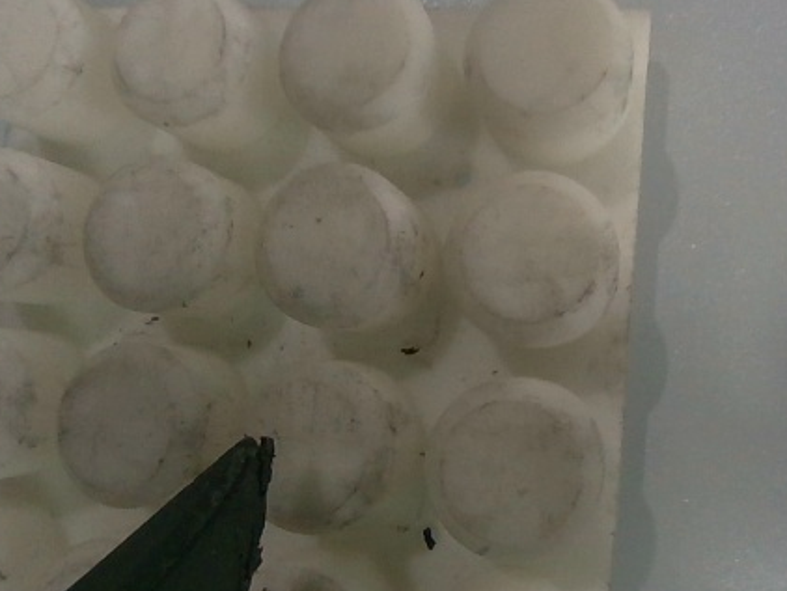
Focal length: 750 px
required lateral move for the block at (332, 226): Left.
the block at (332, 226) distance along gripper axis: 3.3 cm.
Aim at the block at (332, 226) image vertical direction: Up.
